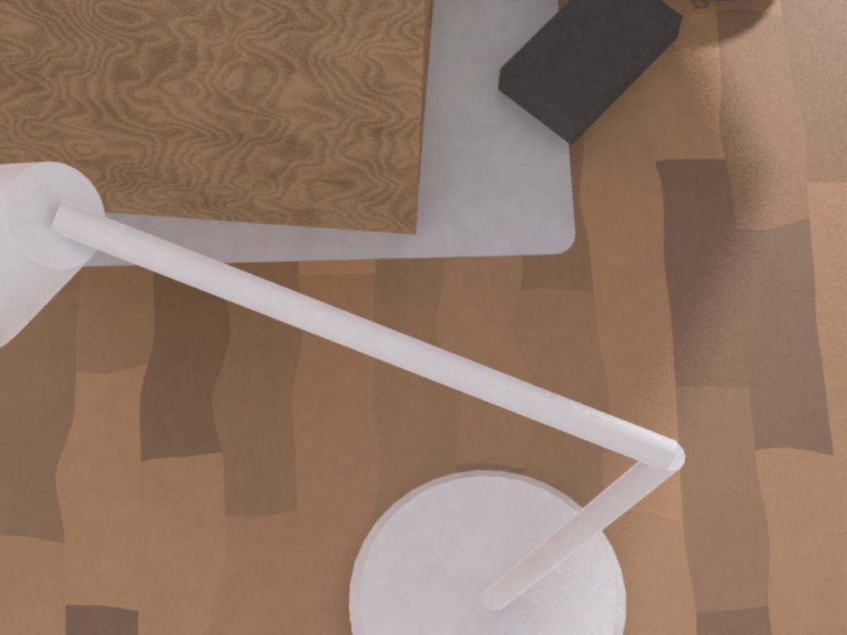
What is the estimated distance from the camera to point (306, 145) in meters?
1.071

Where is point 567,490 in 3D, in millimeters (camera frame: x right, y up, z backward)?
(71, -86, -1094)

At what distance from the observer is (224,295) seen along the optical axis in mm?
805

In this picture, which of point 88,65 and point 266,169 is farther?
point 266,169

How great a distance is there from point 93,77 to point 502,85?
25.0 cm

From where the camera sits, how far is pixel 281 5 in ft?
3.142

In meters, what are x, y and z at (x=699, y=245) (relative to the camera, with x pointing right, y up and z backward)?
(0.144, 0.038, -1.152)

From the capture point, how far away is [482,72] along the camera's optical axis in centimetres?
119.2

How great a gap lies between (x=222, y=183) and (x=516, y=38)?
0.195 metres

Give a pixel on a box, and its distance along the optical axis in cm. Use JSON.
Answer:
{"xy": [586, 60], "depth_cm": 117.0}

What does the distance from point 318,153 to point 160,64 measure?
10.3 cm

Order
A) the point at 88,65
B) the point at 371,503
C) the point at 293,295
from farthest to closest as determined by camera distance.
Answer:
1. the point at 371,503
2. the point at 88,65
3. the point at 293,295

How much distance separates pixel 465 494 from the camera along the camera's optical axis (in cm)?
107.3

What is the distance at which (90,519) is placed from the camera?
3.552 feet

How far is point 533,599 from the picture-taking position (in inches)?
41.41

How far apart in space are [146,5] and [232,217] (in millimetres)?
201

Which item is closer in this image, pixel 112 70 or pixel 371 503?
pixel 112 70

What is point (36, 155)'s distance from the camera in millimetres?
1099
